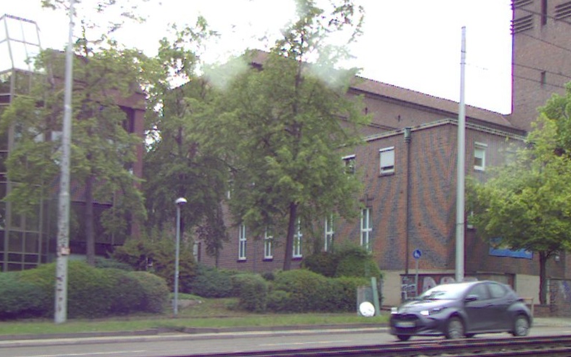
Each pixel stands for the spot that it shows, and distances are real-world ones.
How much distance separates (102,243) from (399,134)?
18305 millimetres

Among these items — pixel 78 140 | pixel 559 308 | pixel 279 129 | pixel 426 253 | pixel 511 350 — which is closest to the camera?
pixel 511 350

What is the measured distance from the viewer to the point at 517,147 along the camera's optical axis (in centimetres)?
3672

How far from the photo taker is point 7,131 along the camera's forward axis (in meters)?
28.8

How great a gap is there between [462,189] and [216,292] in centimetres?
1535

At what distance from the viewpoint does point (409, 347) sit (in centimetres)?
1396

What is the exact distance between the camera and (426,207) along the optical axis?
40.6 metres

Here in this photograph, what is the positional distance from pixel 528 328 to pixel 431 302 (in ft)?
7.23

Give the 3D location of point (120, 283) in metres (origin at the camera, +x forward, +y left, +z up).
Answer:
(23.68, 5.59, -3.40)

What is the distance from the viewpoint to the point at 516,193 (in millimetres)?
34909

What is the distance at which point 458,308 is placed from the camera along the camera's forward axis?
60.2 ft

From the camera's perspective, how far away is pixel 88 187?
27.6 metres

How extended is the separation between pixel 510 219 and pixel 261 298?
1354 cm

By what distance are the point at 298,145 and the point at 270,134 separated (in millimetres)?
3590

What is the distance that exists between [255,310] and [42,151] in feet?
30.1

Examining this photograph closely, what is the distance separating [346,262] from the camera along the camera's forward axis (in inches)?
1278

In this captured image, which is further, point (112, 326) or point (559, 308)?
point (559, 308)

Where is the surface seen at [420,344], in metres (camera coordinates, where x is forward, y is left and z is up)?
(14.23, -2.57, -3.09)

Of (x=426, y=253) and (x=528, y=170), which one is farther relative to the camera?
(x=426, y=253)

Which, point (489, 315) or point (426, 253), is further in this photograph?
point (426, 253)

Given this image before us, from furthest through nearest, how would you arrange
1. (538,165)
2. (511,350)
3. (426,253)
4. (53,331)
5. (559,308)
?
(426,253) → (538,165) → (559,308) → (53,331) → (511,350)

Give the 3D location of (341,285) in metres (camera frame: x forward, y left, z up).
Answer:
(30.13, -2.22, -4.26)

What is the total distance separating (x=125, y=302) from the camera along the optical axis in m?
24.4
